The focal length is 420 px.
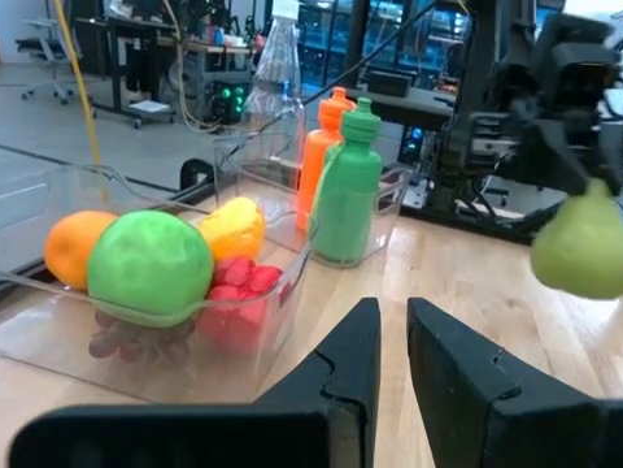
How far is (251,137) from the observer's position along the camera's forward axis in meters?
0.557

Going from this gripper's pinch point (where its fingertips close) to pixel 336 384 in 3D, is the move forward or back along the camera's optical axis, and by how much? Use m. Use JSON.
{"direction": "back", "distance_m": 0.045}

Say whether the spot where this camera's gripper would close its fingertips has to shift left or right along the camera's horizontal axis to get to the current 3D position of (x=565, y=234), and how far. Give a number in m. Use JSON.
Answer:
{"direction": "right", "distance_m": 0.169}

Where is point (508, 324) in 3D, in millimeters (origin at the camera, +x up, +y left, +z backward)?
(-103, -224, -458)

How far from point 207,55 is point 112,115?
114.6cm

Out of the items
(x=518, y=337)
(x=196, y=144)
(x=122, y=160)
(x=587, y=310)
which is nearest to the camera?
(x=518, y=337)

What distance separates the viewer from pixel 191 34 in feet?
14.063

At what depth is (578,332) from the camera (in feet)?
1.499

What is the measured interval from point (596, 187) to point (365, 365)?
31.9cm

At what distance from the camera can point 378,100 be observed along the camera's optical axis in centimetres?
112.6

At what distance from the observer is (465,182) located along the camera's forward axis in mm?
706

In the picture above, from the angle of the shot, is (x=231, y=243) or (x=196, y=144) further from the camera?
(x=196, y=144)

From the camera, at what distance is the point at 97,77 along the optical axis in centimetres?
440.7

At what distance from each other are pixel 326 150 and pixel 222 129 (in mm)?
4240

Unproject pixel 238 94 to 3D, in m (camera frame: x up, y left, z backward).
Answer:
(1.505, 0.777, -4.644)

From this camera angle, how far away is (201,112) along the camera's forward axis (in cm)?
448.9

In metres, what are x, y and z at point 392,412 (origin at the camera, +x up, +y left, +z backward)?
(-0.141, -0.065, -0.326)

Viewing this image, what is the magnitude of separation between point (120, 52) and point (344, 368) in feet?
16.177

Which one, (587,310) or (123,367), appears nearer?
(123,367)

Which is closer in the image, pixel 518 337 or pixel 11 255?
pixel 11 255

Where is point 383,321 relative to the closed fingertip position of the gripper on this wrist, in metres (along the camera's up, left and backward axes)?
(-0.072, -0.056, -0.329)

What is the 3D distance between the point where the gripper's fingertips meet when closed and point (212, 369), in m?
0.227

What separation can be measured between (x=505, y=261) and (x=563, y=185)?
313 mm

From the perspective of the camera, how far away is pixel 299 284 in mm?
361

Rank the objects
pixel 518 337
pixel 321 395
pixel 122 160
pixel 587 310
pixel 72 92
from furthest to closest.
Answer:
pixel 72 92 > pixel 122 160 > pixel 587 310 > pixel 518 337 > pixel 321 395

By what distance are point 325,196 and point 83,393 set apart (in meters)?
0.304

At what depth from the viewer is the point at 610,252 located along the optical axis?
0.280 m
